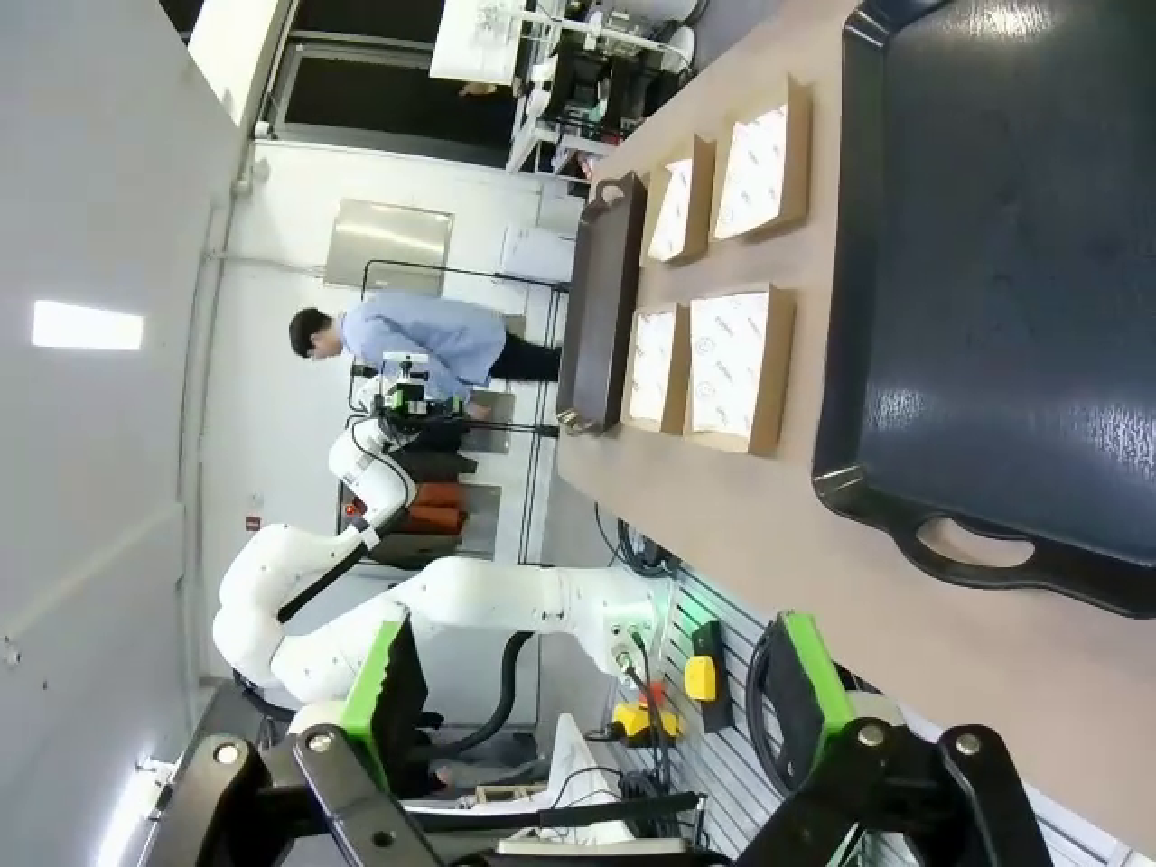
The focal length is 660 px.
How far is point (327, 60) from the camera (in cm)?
390.2
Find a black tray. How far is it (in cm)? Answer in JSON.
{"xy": [988, 401], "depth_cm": 31.7}
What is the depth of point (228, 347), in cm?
387.0
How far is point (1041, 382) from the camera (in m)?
0.282
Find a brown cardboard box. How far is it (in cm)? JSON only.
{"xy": [741, 329], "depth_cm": 57.4}
